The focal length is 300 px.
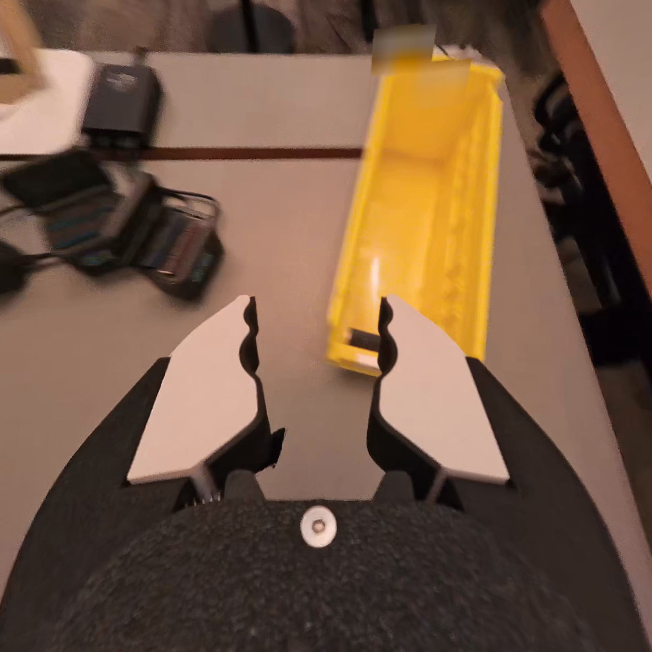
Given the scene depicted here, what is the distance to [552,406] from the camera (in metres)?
0.304

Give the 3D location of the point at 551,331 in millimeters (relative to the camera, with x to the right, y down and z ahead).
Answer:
(239, 5, 325)

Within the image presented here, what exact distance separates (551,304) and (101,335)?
1.548 feet

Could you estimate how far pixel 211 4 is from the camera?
1.351 metres

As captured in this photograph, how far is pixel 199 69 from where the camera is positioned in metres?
0.383

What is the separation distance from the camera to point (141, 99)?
332 mm

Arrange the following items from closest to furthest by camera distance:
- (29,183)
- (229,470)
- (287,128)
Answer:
(229,470), (29,183), (287,128)

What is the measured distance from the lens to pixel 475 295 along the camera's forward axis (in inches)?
8.90

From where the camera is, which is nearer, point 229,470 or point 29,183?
point 229,470

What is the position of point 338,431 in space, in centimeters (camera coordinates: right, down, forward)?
(1.1, 9.8, 28.4)

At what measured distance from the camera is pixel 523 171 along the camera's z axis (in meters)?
0.378

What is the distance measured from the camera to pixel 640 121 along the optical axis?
11.13 inches

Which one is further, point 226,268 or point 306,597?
point 226,268

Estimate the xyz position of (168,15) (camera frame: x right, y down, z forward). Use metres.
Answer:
(-0.727, -1.433, 1.309)

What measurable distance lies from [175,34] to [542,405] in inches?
75.45

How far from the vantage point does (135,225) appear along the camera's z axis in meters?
0.249

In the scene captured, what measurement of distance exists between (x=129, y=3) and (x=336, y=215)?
191.4 centimetres

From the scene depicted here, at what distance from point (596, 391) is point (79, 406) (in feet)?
1.647

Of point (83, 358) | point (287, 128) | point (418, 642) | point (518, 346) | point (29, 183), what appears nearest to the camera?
point (418, 642)

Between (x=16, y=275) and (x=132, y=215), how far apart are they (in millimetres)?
161

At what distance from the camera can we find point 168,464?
0.062 metres

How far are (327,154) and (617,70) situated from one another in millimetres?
301

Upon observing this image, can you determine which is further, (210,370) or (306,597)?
(210,370)
